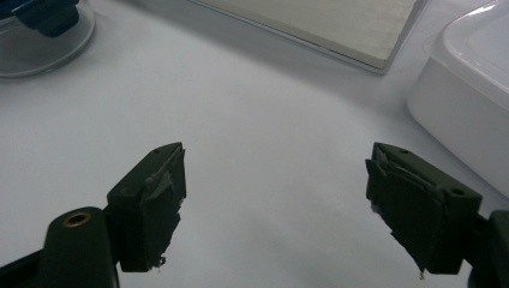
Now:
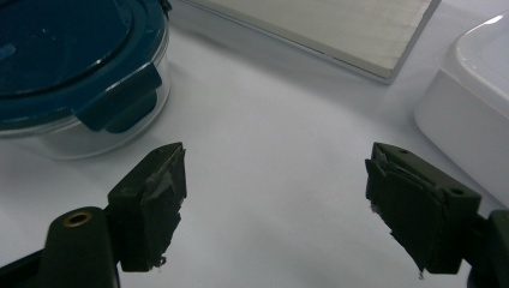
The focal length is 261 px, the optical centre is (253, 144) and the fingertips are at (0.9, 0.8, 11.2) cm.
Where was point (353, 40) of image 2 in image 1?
[348, 32]
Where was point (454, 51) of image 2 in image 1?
[442, 38]
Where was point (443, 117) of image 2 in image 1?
[434, 103]
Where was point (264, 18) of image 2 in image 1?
[260, 12]
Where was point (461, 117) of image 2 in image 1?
[451, 102]
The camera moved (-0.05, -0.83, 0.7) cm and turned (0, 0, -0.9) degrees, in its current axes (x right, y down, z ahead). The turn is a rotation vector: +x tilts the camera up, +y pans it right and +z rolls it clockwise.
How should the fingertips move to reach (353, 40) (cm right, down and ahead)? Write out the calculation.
In image 1: (348, 32)
Lens distortion: small
With the camera's turn undone = (348, 32) rotated by (0, 0, 0.9) degrees = (350, 34)
Shift in y = 34 − 40 = -6 px, too small to triangulate
Depth ≈ 23.1 cm
Right of the camera = (x − centre x) × depth ÷ focal length = (353 − 253) × 23.1 ÷ 261 = 8.9 cm
Down from the camera = (y − centre y) × depth ÷ focal length = (40 − 144) × 23.1 ÷ 261 = -9.2 cm
Offset = (right, down, depth) − fingertips = (8.9, -9.2, 23.1) − (0.9, 0.8, 11.2) = (8.0, -10.0, 11.9) cm
If I closed now, would that point be between the fingertips? no
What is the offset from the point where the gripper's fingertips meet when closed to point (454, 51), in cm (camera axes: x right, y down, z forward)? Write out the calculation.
In image 1: (442, 38)
Lens distortion: small
With the camera's turn undone = (442, 38) rotated by (0, 0, 0.9) degrees = (444, 41)
Shift in x = 444 − 454 = -10 px
Pixels from centre = 444 − 253 = 191 px
Depth = (focal length × move right − pixels from centre × move ahead) ÷ shift = (261 × (-0.05) − 191 × 0.7) ÷ (-10) = (-13.05 − 133.7) ÷ (-10) = -146.75 ÷ (-10) = 14.7 cm
Right of the camera = (x − centre x) × depth ÷ focal length = (454 − 253) × 14.7 ÷ 261 = 11.3 cm
Down from the camera = (y − centre y) × depth ÷ focal length = (51 − 144) × 14.7 ÷ 261 = -5.2 cm
Offset = (right, down, depth) − fingertips = (11.3, -5.2, 14.7) − (0.9, 0.8, 11.2) = (10.4, -6.0, 3.5) cm
If I closed now, would that point be between the fingertips? no
